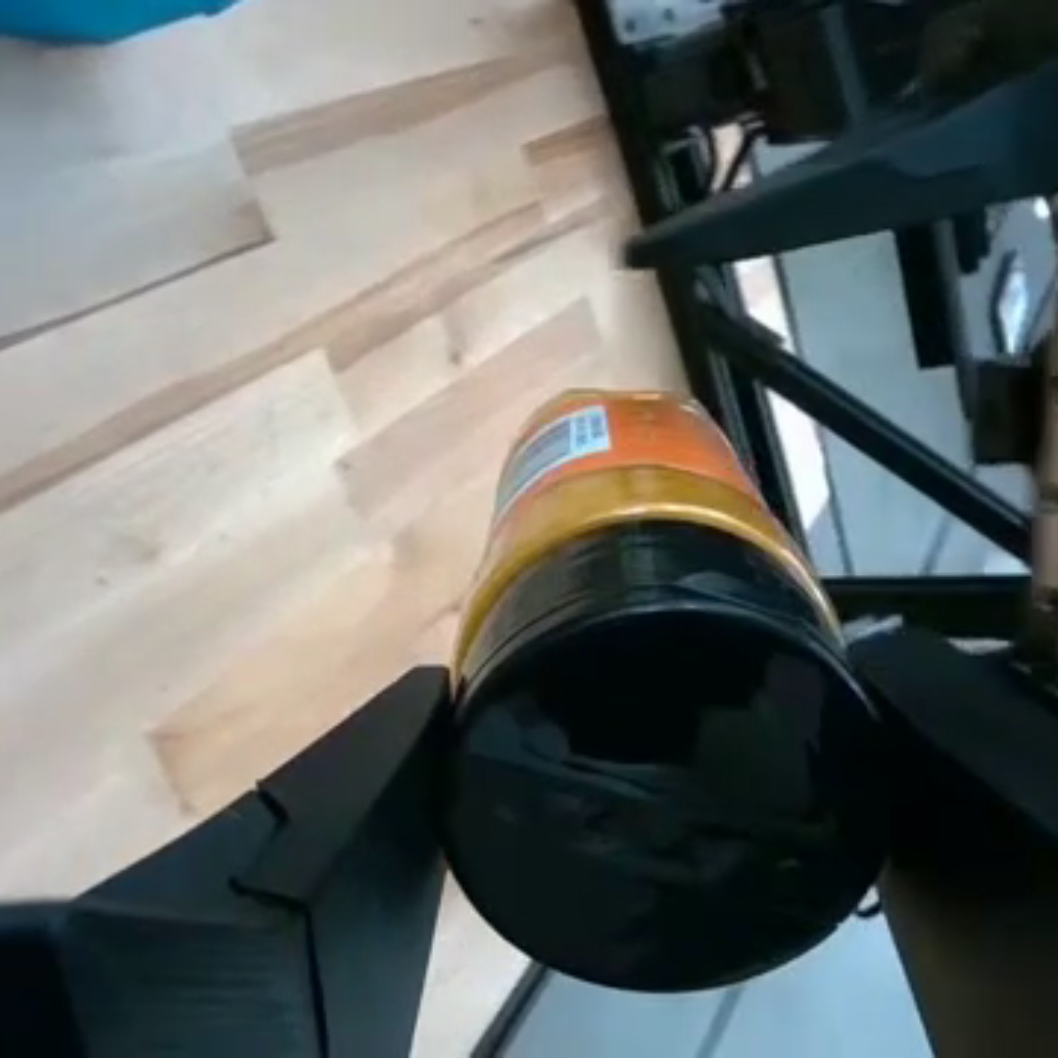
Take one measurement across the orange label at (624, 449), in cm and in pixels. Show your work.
Real size ≈ 3.1 cm
Opposite edges: (510, 460), (724, 440)
Size in the image = √((724 - 510)² + (460 - 440)²) = 215 px
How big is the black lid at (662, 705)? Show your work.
Real size ≈ 4.6 cm
Opposite edges: (662, 524), (662, 988)
Size in the image = 988 - 524 = 464 px
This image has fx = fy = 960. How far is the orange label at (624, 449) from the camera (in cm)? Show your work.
Distance from the camera = focal length · real size / size in the image = 960 · 3.1 / 215 = 13.8 cm
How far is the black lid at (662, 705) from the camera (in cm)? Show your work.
Distance from the camera = focal length · real size / size in the image = 960 · 4.6 / 464 = 9.5 cm
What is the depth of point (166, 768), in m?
0.327
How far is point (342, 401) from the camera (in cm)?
39.8
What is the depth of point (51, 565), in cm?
29.8
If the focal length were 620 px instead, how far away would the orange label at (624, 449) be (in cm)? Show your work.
Distance from the camera = focal length · real size / size in the image = 620 · 3.1 / 215 = 8.9 cm
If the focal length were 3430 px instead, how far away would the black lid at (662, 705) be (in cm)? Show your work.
Distance from the camera = focal length · real size / size in the image = 3430 · 4.6 / 464 = 34.0 cm
